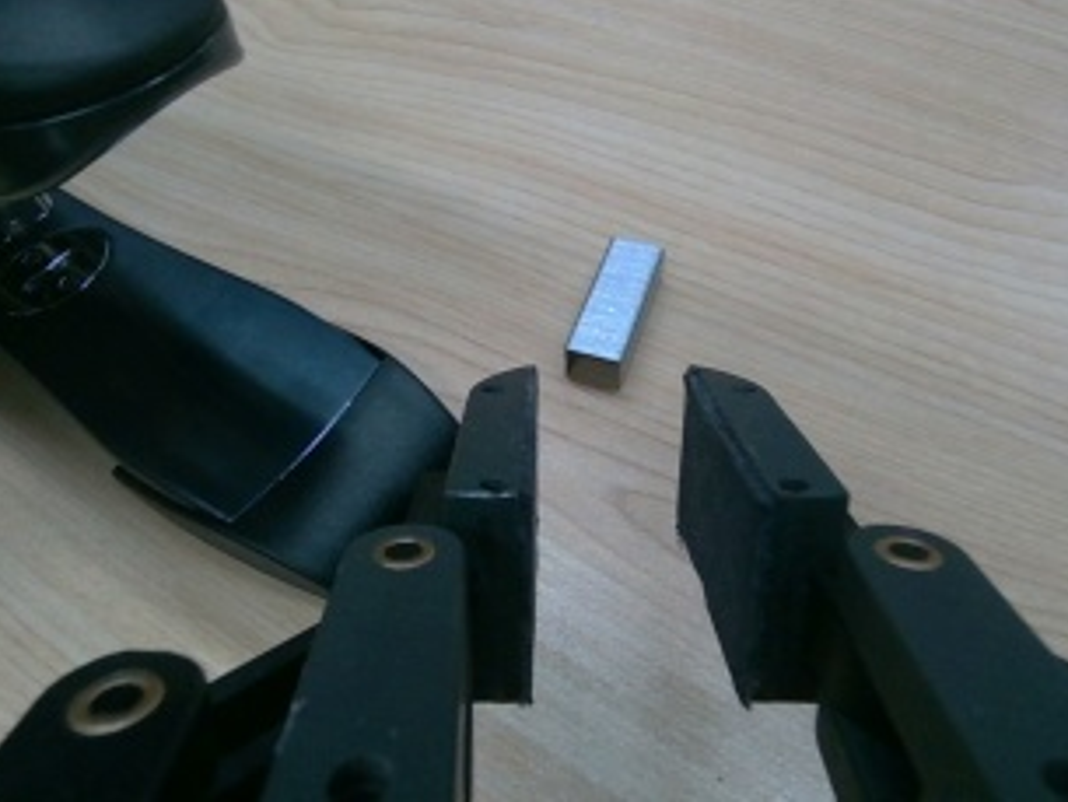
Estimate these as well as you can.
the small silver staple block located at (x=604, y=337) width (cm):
1.3
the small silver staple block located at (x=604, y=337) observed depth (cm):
16.2
